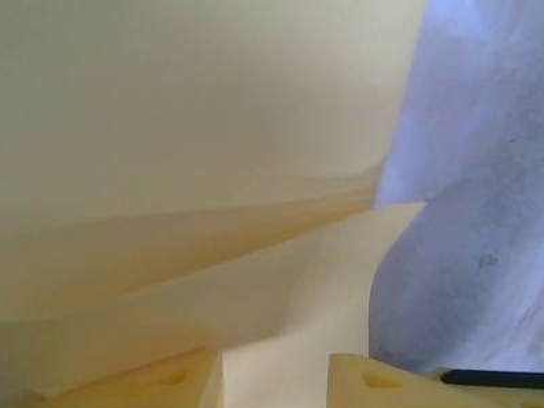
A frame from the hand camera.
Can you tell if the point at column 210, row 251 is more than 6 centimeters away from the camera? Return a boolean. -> True
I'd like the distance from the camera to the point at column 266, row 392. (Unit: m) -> 0.108 meters.
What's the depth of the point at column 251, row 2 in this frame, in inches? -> 2.9 inches.
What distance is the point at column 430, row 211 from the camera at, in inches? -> 5.3 inches.
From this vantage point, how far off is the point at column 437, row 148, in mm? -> 124 millimeters.
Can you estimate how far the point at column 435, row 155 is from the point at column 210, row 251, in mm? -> 63 millimeters.
